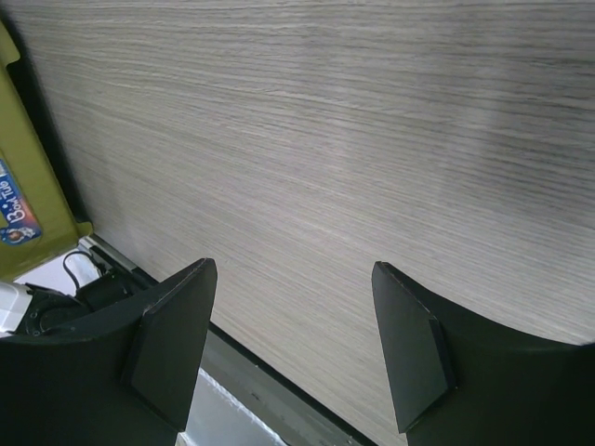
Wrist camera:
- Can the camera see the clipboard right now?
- No
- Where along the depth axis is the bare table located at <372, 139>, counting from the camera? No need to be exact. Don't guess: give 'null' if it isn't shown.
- 19 centimeters
